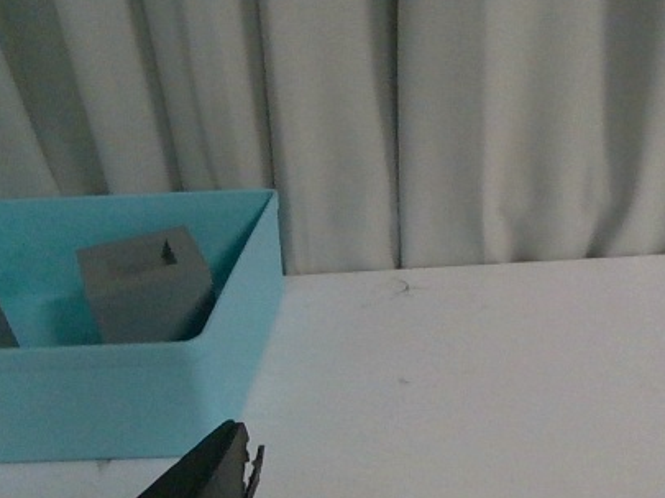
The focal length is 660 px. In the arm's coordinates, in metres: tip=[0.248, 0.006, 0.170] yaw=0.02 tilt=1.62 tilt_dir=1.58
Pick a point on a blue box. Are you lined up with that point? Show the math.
Blue box: pixel (166, 395)
Going straight down, the gripper lands: below the image
Offset right in the image ≈ -0.186 m
Offset up in the image ≈ 0.261 m
Image right, in the arm's axes = (cos(yaw), sin(yaw)) = (cos(0.02), sin(0.02)) = (1.000, 0.020)
Image up, in the arm's axes = (-sin(yaw), cos(yaw)) = (-0.020, 1.000)
Move = offset right × image right + offset up × image up = -0.186 × (1.000, 0.020) + 0.261 × (-0.020, 1.000) = (-0.191, 0.257) m
Goal = tip + move = (0.248, 0.006) + (-0.191, 0.257) = (0.057, 0.263) m
Distance to move = √((-0.191)² + 0.257²) = 0.320 m
Lined up (within 0.02 m)? 0.320 ≥ 0.02, so no
